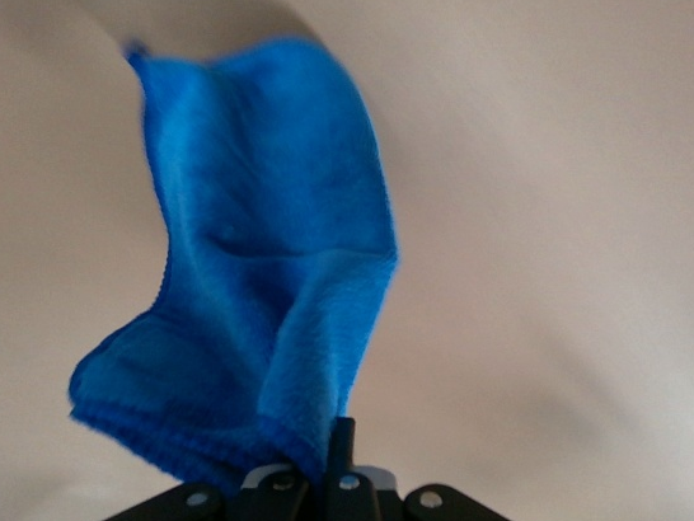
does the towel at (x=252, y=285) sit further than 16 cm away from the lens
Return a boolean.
True
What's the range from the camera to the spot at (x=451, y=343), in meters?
About 0.543 m.
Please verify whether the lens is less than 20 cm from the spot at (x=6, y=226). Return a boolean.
False
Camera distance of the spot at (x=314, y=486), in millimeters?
About 122 mm.
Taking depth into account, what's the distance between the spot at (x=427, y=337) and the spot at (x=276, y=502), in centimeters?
About 43.7 cm.
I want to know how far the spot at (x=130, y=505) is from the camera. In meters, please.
About 0.643 m.
